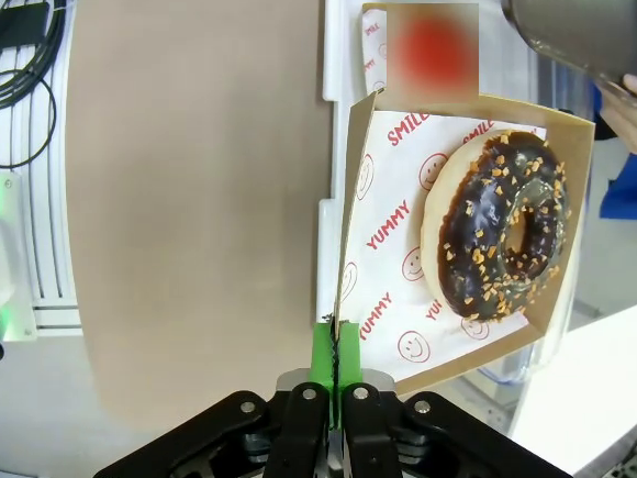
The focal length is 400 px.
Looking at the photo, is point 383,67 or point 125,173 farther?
point 383,67

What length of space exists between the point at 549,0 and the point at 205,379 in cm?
48.1

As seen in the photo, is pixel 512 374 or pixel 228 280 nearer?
pixel 512 374

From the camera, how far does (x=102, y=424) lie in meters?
1.23

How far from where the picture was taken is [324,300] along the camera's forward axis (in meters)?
0.42

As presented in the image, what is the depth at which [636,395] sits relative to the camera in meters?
0.96

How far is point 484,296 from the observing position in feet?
0.54

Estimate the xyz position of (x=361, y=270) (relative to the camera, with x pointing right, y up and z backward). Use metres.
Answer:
(0.018, -0.013, -0.167)

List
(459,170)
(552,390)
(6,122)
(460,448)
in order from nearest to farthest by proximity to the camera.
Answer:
1. (460,448)
2. (459,170)
3. (6,122)
4. (552,390)

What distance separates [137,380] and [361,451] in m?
0.39

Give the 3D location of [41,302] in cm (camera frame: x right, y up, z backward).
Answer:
(-39.2, -8.9, -46.1)

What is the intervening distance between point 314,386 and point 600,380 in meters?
1.04

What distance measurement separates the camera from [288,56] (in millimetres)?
370

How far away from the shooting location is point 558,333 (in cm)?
34.8

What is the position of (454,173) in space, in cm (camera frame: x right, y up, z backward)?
(5.6, 2.7, -15.5)

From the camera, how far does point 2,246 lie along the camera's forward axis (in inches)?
15.89

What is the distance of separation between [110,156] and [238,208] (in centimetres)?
13.8

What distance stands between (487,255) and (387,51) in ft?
1.04

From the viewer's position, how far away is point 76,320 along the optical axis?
485 millimetres

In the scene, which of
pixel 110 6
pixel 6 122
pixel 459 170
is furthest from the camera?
pixel 6 122

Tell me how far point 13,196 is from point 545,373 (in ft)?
3.08

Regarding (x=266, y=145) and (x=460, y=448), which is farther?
(x=266, y=145)

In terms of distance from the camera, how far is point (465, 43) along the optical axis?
39.2 centimetres
